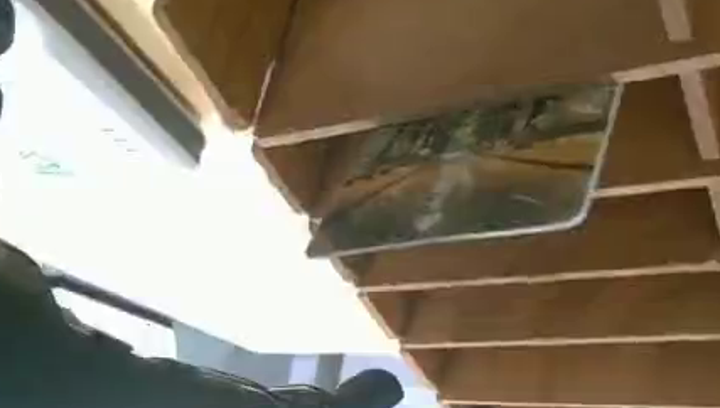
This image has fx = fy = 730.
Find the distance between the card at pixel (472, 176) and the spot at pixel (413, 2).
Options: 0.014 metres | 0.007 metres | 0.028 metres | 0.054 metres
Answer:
0.054 metres
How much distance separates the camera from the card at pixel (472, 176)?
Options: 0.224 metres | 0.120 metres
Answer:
0.120 metres
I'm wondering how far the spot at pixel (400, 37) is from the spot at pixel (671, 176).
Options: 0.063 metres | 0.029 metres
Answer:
0.063 metres
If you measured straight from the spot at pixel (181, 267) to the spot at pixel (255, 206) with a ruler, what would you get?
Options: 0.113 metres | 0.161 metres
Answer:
0.161 metres
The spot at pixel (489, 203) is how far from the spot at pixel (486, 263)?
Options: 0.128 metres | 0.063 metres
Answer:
0.063 metres
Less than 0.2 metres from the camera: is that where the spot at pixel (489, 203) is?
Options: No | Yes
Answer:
Yes
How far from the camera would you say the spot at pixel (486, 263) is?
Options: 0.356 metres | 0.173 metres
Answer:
0.173 metres
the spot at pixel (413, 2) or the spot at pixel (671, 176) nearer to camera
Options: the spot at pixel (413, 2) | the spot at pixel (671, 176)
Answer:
the spot at pixel (671, 176)
